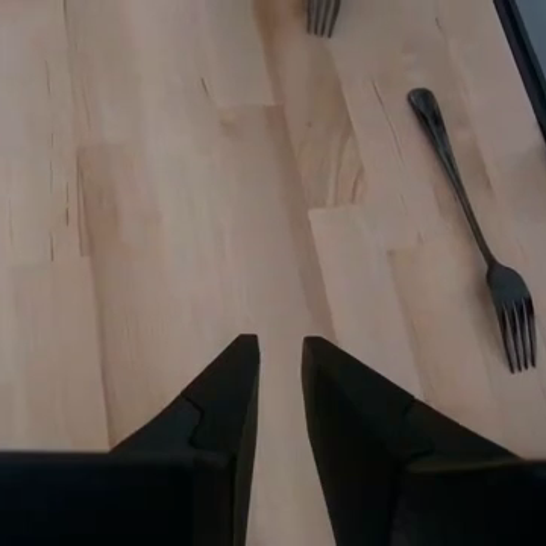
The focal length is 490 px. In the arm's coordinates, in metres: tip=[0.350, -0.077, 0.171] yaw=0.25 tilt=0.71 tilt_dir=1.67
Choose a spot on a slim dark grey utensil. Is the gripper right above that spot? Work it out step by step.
Slim dark grey utensil: pixel (505, 282)
Spot straight below the gripper: (224, 421)
Offset right in the image: about 0.181 m
Offset up in the image: about 0.087 m
Image right, in the arm's axes = (cos(yaw), sin(yaw)) = (cos(0.25), sin(0.25)) = (0.969, 0.247)
Image up, in the arm's axes = (-sin(yaw), cos(yaw)) = (-0.247, 0.969)
Move = offset right * image right + offset up * image up = 0.181 * (0.969, 0.247) + 0.087 * (-0.247, 0.969) = (0.154, 0.129) m
New position = tip + move = (0.350, -0.077) + (0.154, 0.129) = (0.504, 0.052) m
Distance to move = sqrt(0.154^2 + 0.129^2) = 0.201 m
Lined up (within 0.02 m)? 0.201 >= 0.02, so no
